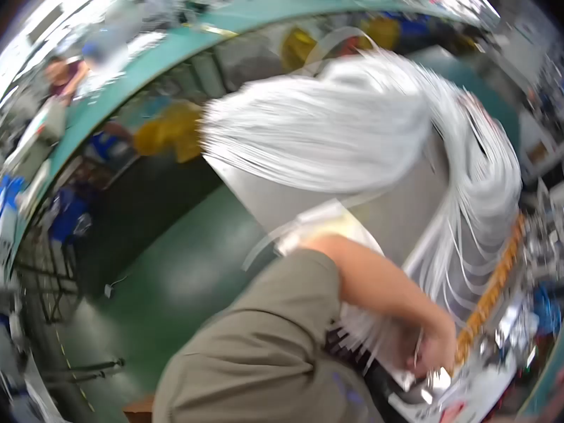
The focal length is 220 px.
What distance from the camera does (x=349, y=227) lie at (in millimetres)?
358

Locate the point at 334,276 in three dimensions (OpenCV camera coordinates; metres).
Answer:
(0.061, 0.075, 0.240)

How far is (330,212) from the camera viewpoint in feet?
1.21

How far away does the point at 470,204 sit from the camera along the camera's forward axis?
0.35 metres

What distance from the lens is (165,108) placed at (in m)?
1.14

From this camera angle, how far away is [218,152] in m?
0.42

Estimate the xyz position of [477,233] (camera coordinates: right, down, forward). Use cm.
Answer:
(44.4, 4.3, 34.1)

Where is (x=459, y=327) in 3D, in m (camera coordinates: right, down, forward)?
(0.359, 0.228, 0.278)

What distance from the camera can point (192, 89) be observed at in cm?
175.5

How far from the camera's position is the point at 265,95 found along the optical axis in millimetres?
373

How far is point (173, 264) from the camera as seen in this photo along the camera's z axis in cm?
122.6

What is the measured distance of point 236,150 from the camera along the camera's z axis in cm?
41.0
